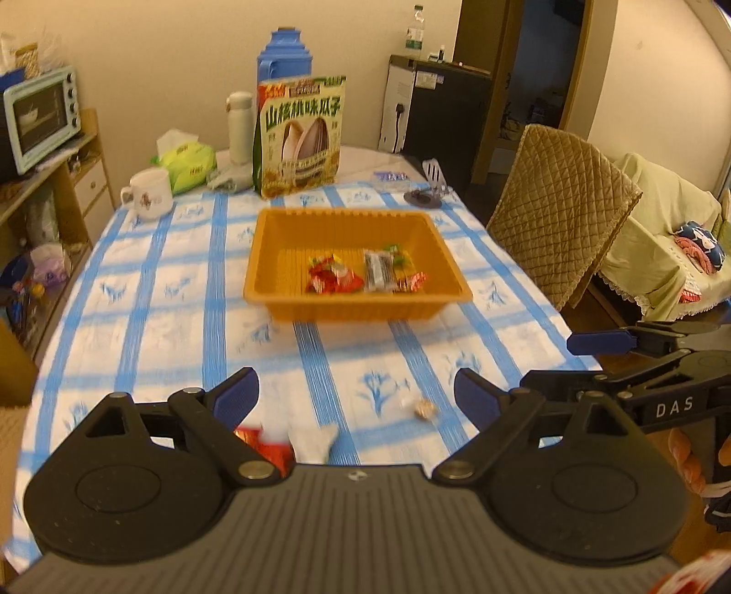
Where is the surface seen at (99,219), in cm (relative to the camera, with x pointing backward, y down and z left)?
(-110.2, -29.0, 107.2)

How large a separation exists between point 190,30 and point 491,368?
55.46 inches

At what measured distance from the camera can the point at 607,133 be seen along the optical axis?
1.478 meters

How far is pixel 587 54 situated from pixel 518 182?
55.44 inches

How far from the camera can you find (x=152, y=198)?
1.814 feet

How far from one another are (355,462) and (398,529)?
0.288 meters

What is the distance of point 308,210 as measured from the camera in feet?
1.713

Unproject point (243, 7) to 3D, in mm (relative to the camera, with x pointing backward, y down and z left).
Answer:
(-881, -1031, 414)

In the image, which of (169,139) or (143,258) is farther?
(169,139)

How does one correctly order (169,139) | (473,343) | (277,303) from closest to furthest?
1. (277,303)
2. (473,343)
3. (169,139)

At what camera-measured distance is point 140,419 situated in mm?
71

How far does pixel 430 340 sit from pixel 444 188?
16.08 inches

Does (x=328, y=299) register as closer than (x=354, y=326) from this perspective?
Yes

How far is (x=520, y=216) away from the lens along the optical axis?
98.9 centimetres

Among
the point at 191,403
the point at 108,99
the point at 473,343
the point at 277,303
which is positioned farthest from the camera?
the point at 108,99

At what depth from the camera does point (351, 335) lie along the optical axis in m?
0.425

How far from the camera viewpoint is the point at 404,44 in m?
1.100

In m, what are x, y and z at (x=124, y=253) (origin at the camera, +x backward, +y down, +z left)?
(-0.500, -0.062, 0.411)

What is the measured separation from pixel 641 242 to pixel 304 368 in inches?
75.62

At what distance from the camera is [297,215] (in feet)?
1.706

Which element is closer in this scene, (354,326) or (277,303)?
(277,303)

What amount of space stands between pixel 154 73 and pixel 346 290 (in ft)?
4.048

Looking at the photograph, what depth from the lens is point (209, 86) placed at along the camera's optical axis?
3.480 feet
